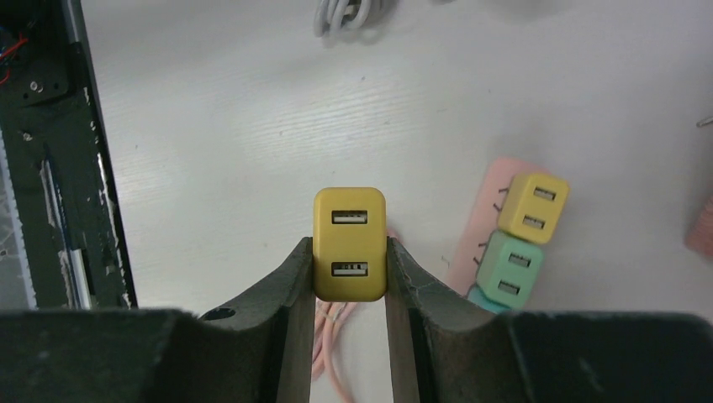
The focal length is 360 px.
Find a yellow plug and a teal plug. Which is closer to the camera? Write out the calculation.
Yellow plug: at (350, 207), depth ≈ 12.6 cm
Teal plug: at (509, 270), depth ≈ 21.8 cm
Comparison: 12.6 < 21.8
Closer: yellow plug
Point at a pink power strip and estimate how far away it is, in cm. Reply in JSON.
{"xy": [506, 167], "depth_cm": 26.1}
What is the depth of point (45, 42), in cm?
36.1
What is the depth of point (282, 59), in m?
0.32
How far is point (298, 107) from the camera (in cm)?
31.8
